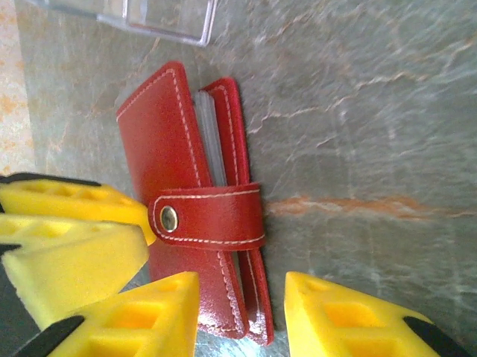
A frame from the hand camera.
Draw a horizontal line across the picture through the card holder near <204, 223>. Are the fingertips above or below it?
Below
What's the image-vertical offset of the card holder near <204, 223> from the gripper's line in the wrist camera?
Up: 1.3 centimeters
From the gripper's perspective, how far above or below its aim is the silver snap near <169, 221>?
Up: 0.8 centimeters
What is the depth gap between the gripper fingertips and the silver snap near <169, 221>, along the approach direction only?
2.5 centimeters
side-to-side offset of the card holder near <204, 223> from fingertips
Left: 1.3 centimeters
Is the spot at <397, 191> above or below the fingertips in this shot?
Above
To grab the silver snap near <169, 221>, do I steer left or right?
Left
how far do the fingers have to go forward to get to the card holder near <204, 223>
1.6 centimeters
